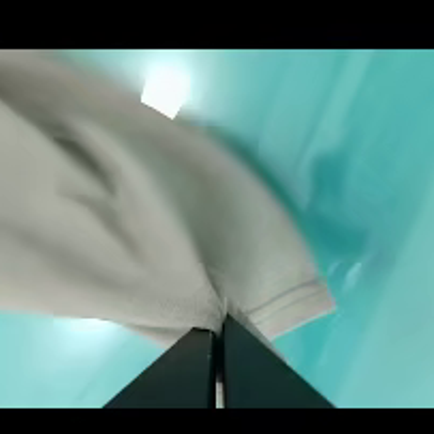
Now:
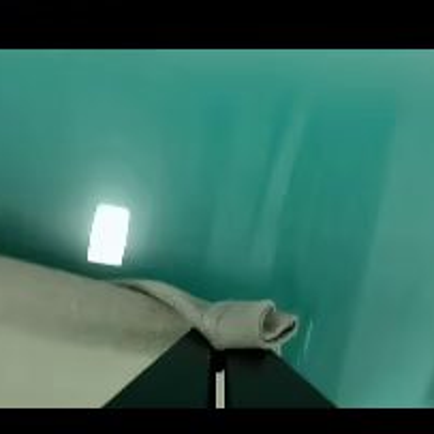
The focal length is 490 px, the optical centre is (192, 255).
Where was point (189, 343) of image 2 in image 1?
on the gripper
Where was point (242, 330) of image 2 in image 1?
moved
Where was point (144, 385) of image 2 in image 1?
on the gripper
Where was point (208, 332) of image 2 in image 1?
on the gripper
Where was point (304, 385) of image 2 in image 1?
on the gripper
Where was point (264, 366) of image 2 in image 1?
on the gripper
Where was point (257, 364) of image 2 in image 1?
on the gripper
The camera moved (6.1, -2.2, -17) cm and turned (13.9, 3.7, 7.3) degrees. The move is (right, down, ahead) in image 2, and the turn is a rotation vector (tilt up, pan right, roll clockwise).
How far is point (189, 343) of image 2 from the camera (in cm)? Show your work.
Same point in image 1: it moves with the camera, so can't triangulate
Depth by eye ≈ 14.0 cm
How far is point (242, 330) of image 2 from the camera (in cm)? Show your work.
Same point in image 1: it moved, so can't triangulate
Depth by eye ≈ 14.2 cm
